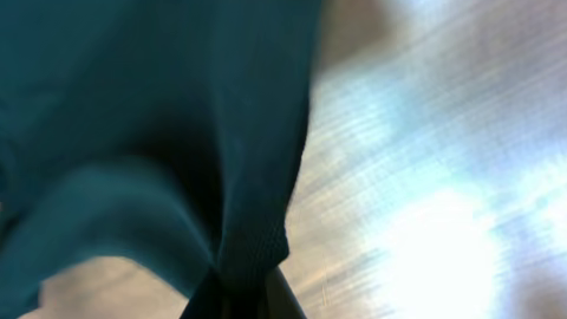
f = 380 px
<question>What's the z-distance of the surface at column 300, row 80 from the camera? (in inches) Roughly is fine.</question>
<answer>12 inches</answer>
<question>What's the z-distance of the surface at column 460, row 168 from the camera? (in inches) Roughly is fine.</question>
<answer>12 inches</answer>
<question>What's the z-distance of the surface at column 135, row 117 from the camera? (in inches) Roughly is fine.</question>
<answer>15 inches</answer>
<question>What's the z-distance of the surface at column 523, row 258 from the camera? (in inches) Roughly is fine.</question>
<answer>13 inches</answer>
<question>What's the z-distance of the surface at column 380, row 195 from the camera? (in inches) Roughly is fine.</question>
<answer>13 inches</answer>
